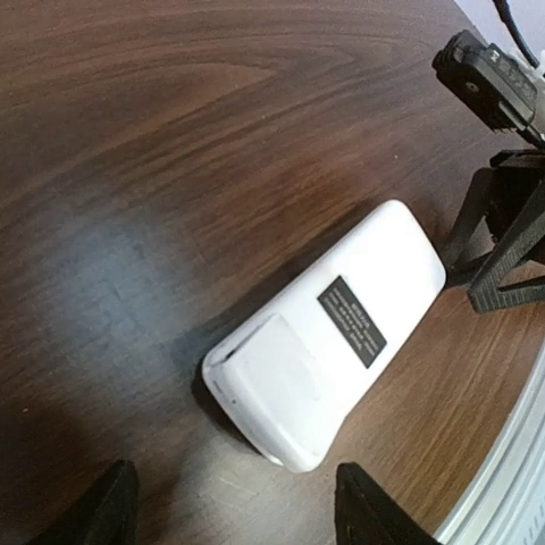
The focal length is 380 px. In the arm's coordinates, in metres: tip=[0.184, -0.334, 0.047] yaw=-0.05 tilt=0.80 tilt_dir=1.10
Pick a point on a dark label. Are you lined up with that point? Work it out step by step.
Dark label: pixel (353, 321)
Where the gripper would land, going straight down: (192, 458)
Error right in the image ≈ 0.058 m
Error up in the image ≈ 0.052 m
Image right, in the arm's axes = (cos(yaw), sin(yaw)) = (cos(-0.05), sin(-0.05)) = (0.999, -0.050)
Image up, in the arm's axes = (-sin(yaw), cos(yaw)) = (0.050, 0.999)
Move = error right · image right + error up · image up = 0.058 · (0.999, -0.050) + 0.052 · (0.050, 0.999) = (0.061, 0.049) m
Goal = tip + move = (0.184, -0.334) + (0.061, 0.049) = (0.245, -0.285) m
Distance to move = √(0.061² + 0.049²) = 0.078 m
Lined up (within 0.02 m)? 0.078 ≥ 0.02, so no
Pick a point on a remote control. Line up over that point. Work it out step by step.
Remote control: pixel (325, 334)
Where the gripper would land, going straight down: (192, 458)
Error right in the image ≈ 0.045 m
Error up in the image ≈ 0.046 m
Image right, in the arm's axes = (cos(yaw), sin(yaw)) = (cos(-0.05), sin(-0.05)) = (0.999, -0.050)
Image up, in the arm's axes = (-sin(yaw), cos(yaw)) = (0.050, 0.999)
Move = error right · image right + error up · image up = 0.045 · (0.999, -0.050) + 0.046 · (0.050, 0.999) = (0.047, 0.044) m
Goal = tip + move = (0.184, -0.334) + (0.047, 0.044) = (0.231, -0.290) m
Distance to move = √(0.047² + 0.044²) = 0.064 m
Lined up to begin with (within 0.02 m)? 0.064 ≥ 0.02, so no
